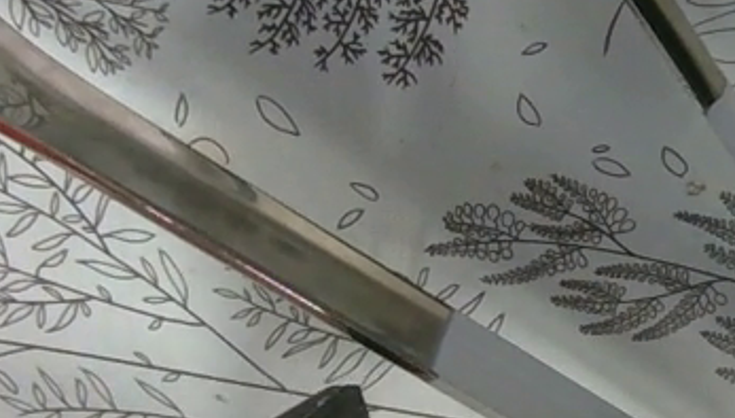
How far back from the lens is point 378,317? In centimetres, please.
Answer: It's roughly 16.1 centimetres from the lens.
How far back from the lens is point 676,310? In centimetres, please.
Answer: It's roughly 15.0 centimetres from the lens.
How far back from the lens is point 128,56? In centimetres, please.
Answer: It's roughly 15.6 centimetres from the lens.
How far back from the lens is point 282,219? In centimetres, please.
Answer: It's roughly 15.9 centimetres from the lens.
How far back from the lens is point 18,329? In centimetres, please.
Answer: It's roughly 17.6 centimetres from the lens.
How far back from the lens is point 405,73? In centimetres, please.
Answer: It's roughly 14.8 centimetres from the lens.
